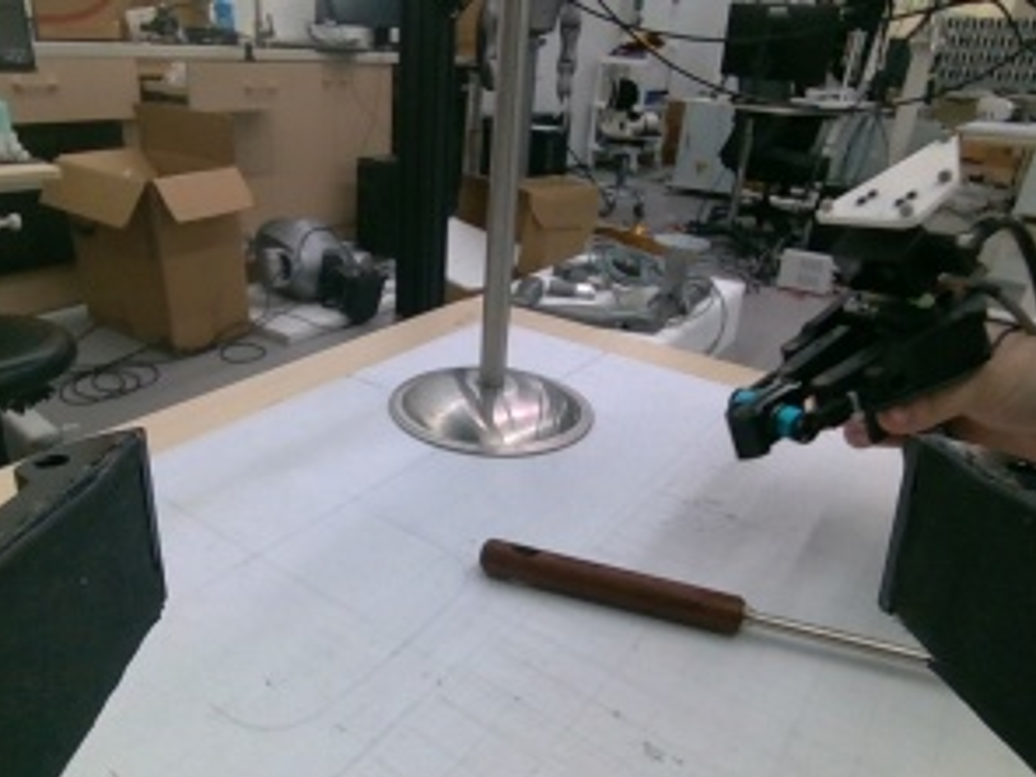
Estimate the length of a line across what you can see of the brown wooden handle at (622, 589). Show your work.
True span ≈ 12.6 cm
Edges: (480, 556), (742, 617)
Span in pixels = sqrt((742 - 480)^2 + (617 - 556)^2) = 269 px
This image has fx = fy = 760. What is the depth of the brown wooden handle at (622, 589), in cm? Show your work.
Distance from the camera = focal length * true span / span in pixels = 760 * 12.6 / 269 = 35.6 cm
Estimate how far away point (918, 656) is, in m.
0.335
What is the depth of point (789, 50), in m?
3.206
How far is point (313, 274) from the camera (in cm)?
263.2
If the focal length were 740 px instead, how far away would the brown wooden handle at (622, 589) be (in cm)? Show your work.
Distance from the camera = focal length * true span / span in pixels = 740 * 12.6 / 269 = 34.7 cm
